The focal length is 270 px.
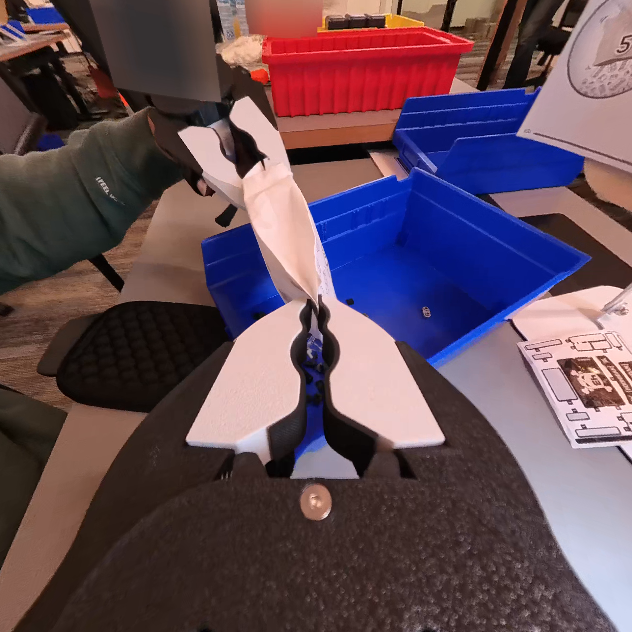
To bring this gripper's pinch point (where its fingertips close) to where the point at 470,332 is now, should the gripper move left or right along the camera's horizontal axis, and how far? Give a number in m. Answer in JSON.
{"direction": "right", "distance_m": 0.108}

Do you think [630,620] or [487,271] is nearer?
[630,620]

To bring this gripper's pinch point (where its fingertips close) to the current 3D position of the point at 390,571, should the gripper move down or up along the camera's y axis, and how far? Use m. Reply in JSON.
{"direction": "down", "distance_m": 0.048}

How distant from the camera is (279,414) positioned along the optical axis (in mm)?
70

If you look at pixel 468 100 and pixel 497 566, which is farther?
pixel 468 100

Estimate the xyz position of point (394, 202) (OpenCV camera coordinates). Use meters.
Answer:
(0.105, -0.150, 0.352)

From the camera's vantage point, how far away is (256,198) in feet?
0.501

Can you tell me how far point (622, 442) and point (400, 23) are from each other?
1.169 m

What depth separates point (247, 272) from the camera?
303mm

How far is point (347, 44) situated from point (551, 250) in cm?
78.3

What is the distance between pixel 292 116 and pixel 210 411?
2.298ft

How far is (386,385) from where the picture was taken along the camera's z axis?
3.09 inches

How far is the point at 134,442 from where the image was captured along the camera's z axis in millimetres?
63

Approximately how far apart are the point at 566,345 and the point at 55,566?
48.0 cm

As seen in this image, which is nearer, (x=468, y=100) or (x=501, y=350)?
(x=501, y=350)

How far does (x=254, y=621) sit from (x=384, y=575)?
2.0 cm

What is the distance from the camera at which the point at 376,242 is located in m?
0.382

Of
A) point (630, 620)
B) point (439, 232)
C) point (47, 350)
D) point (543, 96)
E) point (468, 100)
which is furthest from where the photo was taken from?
point (468, 100)

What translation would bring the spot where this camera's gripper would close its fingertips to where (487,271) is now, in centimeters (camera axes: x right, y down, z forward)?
(19.7, -4.2, 16.0)

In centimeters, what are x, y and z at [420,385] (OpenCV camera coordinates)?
(3.1, 2.0, 7.8)

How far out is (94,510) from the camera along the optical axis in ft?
0.170

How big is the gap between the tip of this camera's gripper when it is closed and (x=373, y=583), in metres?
0.115

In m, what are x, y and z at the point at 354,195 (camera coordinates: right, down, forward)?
(0.045, -0.142, 0.313)

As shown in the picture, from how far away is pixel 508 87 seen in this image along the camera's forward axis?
248.0cm

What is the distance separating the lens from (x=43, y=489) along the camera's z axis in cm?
22.3

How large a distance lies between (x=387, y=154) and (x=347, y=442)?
2.199ft

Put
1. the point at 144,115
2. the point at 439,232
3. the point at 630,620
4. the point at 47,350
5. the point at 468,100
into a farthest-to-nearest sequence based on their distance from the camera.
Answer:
the point at 468,100
the point at 47,350
the point at 439,232
the point at 144,115
the point at 630,620
